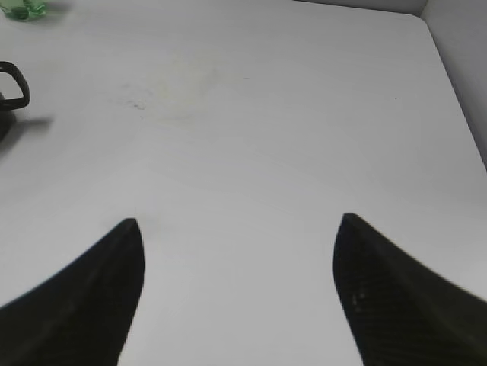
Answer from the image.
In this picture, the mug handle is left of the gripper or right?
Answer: Left.
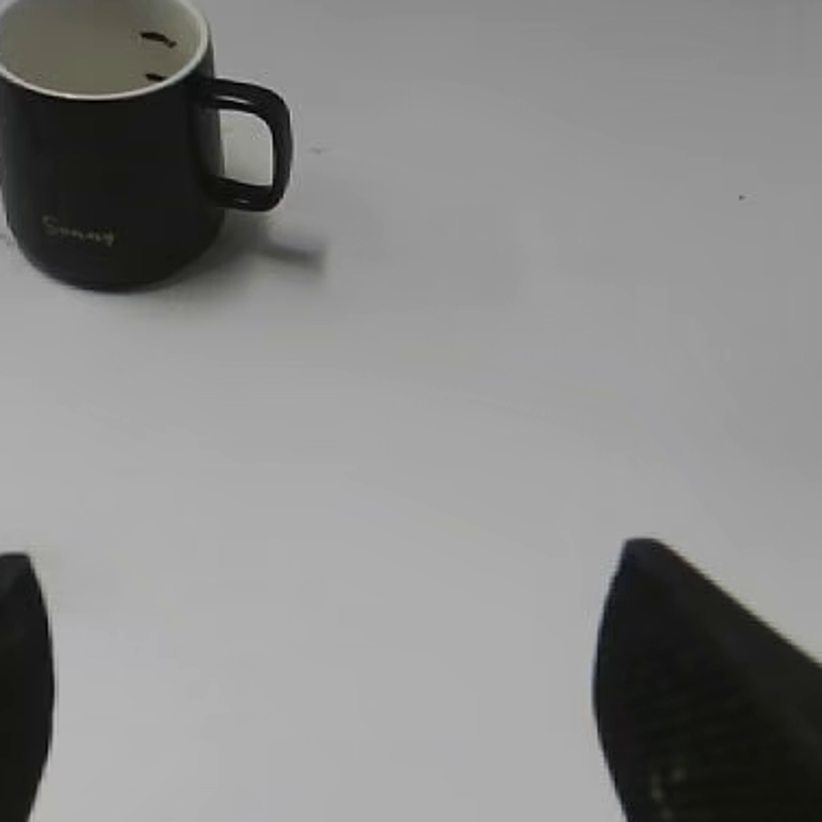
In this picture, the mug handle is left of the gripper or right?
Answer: Left.
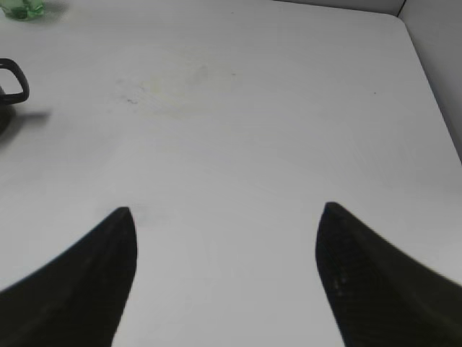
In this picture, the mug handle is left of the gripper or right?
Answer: Left.
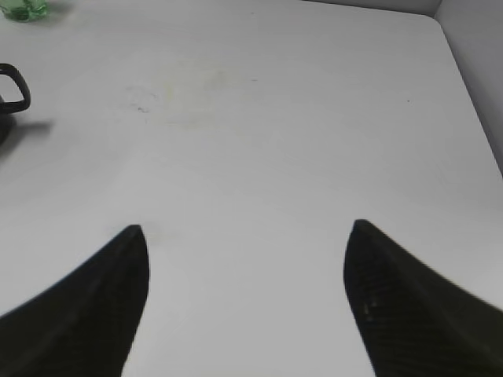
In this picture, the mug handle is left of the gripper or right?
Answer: Left.
